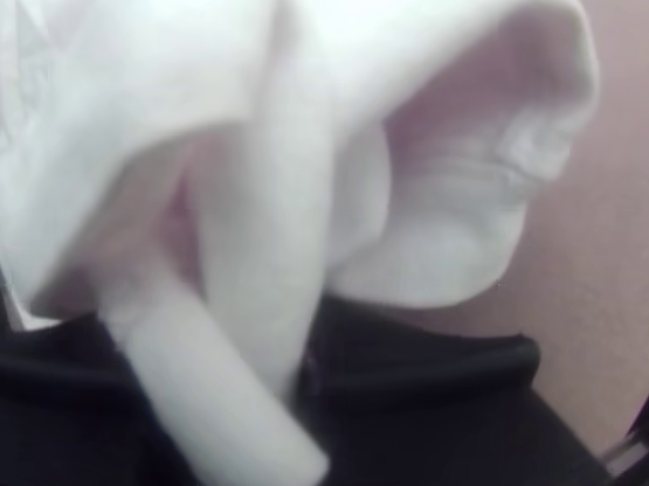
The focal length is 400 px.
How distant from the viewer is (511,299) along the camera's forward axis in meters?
0.097

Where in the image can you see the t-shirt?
(144, 62)

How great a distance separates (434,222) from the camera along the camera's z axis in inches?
3.62

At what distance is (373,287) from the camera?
95 mm

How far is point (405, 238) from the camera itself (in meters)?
0.093

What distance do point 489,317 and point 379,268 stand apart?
3.3 centimetres

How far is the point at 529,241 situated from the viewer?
92 millimetres

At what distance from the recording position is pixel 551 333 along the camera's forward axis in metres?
0.092

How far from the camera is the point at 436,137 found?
0.283ft

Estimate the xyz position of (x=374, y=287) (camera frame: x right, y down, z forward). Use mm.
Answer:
(12, 11, 95)

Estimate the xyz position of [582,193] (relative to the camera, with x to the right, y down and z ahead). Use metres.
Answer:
(0.063, -0.009, 0.082)

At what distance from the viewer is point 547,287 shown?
0.298 feet
